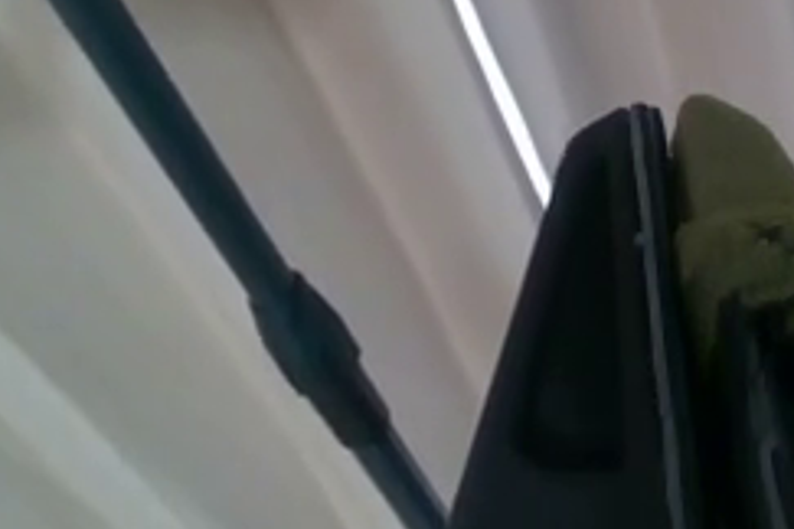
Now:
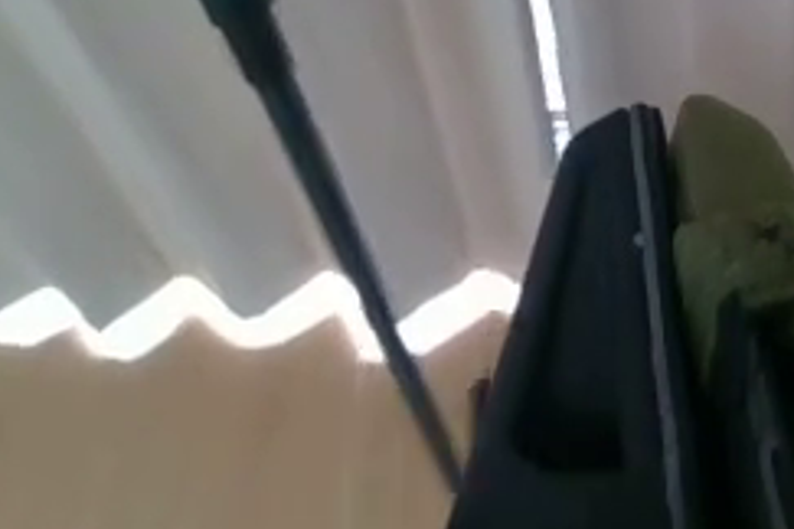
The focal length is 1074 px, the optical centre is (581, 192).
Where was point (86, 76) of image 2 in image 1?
[118, 475]
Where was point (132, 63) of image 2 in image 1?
[165, 448]
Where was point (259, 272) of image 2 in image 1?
out of view
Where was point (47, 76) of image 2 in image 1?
[76, 487]
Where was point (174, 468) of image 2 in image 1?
out of view
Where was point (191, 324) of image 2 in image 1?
out of view
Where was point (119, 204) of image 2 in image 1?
out of view
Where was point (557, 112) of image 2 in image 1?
hidden
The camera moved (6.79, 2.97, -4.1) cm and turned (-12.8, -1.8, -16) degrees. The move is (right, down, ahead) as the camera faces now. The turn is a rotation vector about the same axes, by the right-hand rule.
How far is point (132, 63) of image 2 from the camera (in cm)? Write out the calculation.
Match in image 1: (165, 448)
Lens distortion: small
With the camera's turn undone = (165, 448) rotated by (12.8, 1.8, 16) degrees = (189, 89)
Shift in x = 189 - 132 = 57 px
Pixels from centre = 189 - 581 = -392 px
Depth = (focal length * move right - pixels from centre * move ahead) / shift = (1074 * 6.79 - (-392) * (-4.1)) / 57 = (7292.46 - 1607.2) / 57 = 5685.26 / 57 = 99.7 cm
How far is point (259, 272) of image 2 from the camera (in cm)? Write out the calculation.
Match in image 1: out of view, so can't triangulate
Estimated depth ~ 128.0 cm
